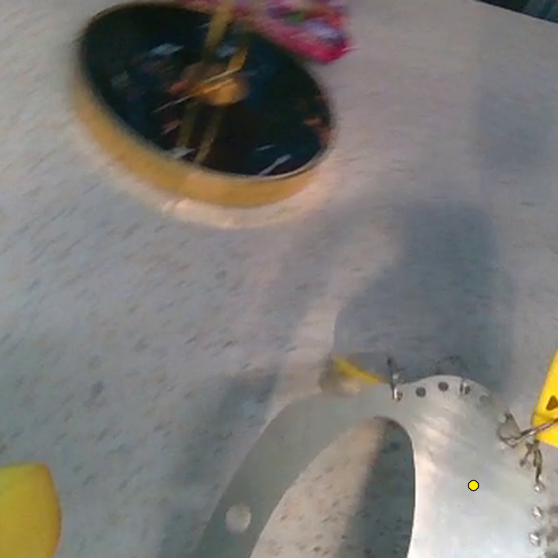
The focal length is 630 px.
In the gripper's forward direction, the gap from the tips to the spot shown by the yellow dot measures 11 cm.
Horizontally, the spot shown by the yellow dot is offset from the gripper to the right.
